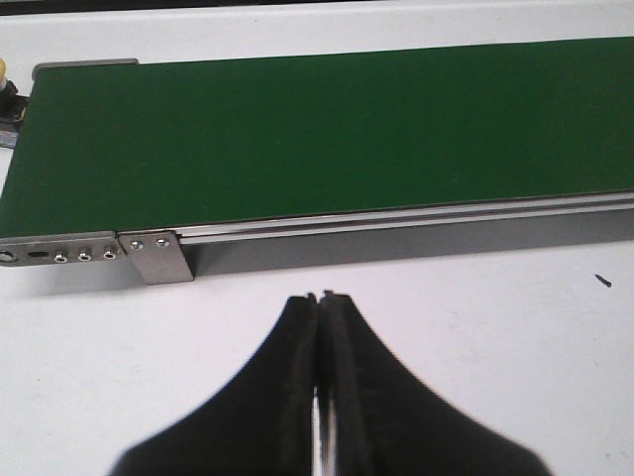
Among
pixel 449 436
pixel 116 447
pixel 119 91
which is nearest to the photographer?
pixel 449 436

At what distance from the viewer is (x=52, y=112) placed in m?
0.349

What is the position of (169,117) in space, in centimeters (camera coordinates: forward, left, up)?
(34.9, 10.6, 7.0)

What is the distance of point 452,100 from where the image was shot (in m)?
0.363

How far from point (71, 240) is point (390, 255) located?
0.715 ft

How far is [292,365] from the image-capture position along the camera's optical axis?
85mm

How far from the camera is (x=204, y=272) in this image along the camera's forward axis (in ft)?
1.178

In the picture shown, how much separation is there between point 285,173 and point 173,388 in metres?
0.156

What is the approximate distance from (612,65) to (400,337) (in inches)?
10.72

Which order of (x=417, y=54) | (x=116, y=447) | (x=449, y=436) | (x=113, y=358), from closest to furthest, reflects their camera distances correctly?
(x=449, y=436) < (x=116, y=447) < (x=113, y=358) < (x=417, y=54)

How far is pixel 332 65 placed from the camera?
38.0cm

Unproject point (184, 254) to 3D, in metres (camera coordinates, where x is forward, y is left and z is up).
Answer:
(0.323, 0.088, -0.025)

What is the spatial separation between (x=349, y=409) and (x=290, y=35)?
48.3cm

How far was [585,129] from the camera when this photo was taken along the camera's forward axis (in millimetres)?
349

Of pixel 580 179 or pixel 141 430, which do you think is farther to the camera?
pixel 580 179

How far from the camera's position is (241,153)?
13.07 inches

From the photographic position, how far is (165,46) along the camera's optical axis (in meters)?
0.490

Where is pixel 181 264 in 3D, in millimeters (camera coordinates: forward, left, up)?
(331, 92, -33)

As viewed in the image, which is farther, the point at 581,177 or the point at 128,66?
the point at 128,66

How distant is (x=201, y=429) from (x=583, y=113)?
375mm

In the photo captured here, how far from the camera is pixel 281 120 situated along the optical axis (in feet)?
1.145

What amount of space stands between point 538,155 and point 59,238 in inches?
12.32

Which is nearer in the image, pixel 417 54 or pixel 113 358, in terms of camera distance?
pixel 113 358
